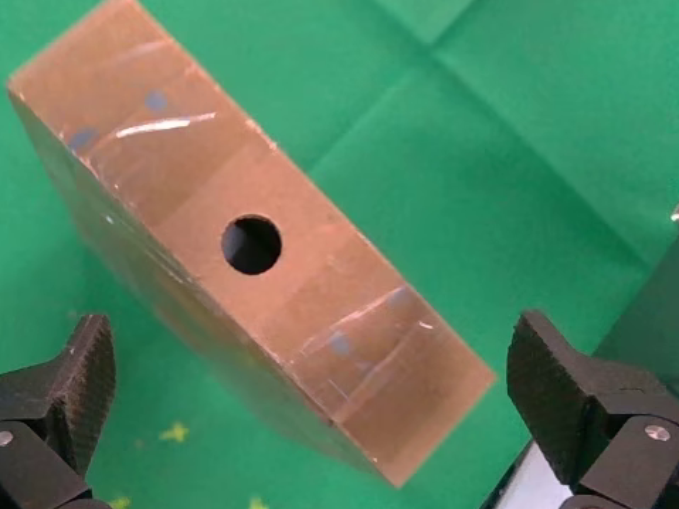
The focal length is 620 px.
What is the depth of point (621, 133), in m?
0.539
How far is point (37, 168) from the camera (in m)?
0.433
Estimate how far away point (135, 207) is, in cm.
19.2
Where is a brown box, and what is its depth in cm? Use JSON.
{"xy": [196, 206], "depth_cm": 19.5}
